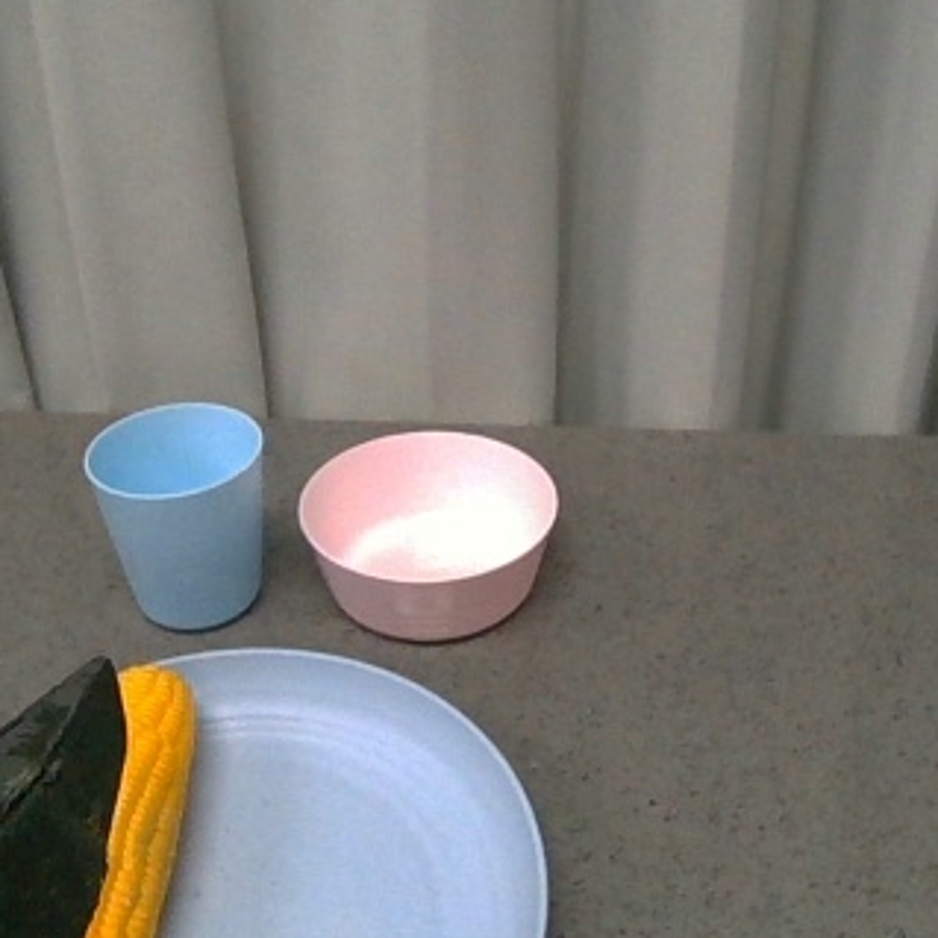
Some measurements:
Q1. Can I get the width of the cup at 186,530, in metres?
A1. Around 0.065 metres.

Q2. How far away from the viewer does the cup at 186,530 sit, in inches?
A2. Around 19.5 inches.

